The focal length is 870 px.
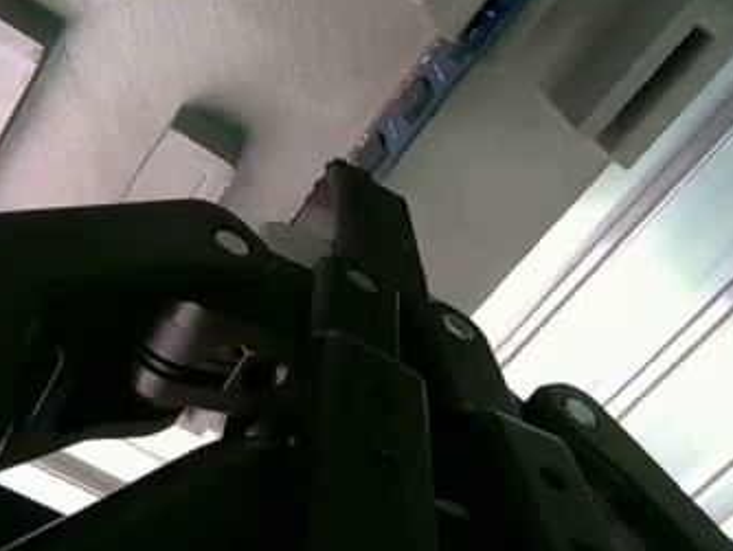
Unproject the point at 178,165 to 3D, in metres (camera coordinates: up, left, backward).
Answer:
(0.024, 0.041, -0.189)

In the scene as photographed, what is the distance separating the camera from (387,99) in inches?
7.78

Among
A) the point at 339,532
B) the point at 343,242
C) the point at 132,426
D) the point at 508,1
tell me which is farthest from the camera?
the point at 508,1

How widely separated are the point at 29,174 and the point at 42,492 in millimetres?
106

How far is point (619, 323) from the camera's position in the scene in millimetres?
237

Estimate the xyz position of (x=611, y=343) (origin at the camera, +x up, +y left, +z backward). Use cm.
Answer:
(-1.8, -6.5, -24.0)

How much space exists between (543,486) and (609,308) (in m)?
0.14

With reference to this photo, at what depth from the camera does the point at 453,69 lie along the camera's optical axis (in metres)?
0.17

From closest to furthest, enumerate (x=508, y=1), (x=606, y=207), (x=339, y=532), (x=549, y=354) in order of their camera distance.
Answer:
1. (x=339, y=532)
2. (x=508, y=1)
3. (x=606, y=207)
4. (x=549, y=354)

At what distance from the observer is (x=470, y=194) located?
0.21 metres

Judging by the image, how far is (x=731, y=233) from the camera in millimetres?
227

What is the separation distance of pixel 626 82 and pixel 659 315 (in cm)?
8.3

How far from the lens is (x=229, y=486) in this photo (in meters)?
0.08

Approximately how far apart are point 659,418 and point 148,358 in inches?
7.24

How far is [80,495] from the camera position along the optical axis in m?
0.25

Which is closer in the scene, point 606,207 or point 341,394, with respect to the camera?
point 341,394

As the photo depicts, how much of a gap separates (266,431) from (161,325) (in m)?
0.02

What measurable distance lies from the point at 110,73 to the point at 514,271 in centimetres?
11.0

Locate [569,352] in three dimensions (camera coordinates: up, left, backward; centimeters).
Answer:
(-2.1, -5.4, -24.0)

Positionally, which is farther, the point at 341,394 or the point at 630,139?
the point at 630,139

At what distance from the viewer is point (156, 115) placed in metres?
0.20

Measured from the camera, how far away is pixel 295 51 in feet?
0.62

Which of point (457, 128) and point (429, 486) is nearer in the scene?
point (429, 486)
